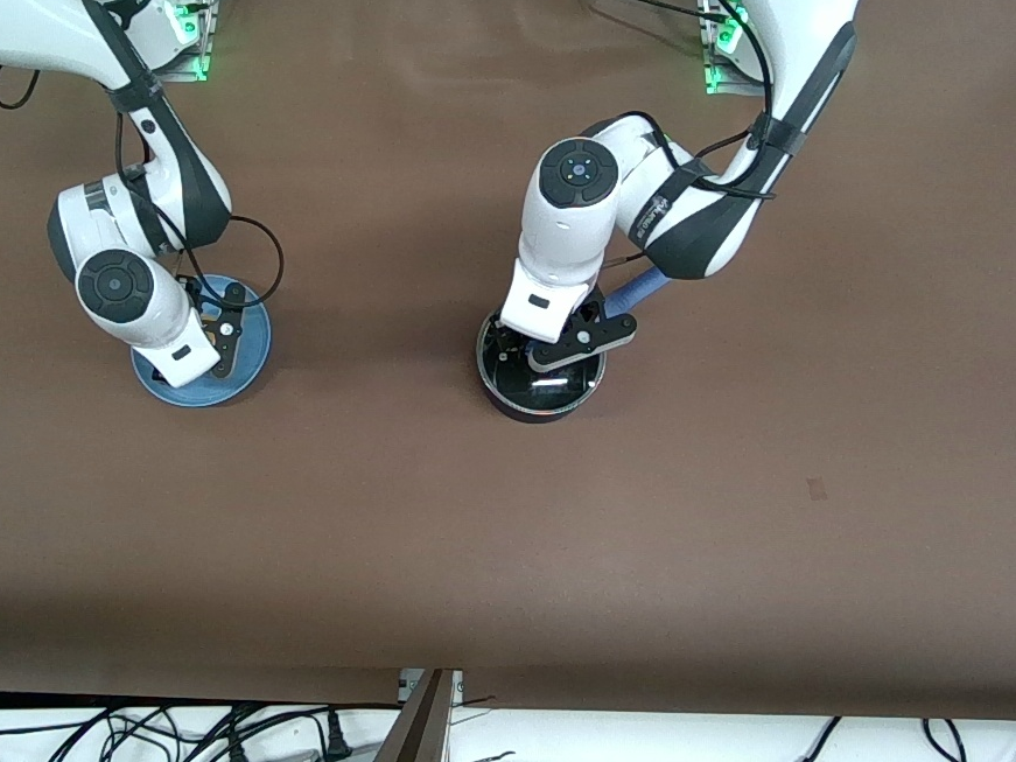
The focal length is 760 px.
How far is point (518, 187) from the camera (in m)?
1.189
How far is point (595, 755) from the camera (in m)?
0.941
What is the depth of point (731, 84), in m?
1.270
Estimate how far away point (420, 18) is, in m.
1.283
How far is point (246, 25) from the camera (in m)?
1.286
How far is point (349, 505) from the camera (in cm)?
103.3
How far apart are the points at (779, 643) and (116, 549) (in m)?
0.876
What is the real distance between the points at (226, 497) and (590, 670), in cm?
52.9
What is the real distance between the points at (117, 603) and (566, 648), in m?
0.585
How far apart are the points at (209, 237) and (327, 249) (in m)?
0.351
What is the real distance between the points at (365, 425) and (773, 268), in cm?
65.0
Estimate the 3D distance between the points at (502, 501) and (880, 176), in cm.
78.5
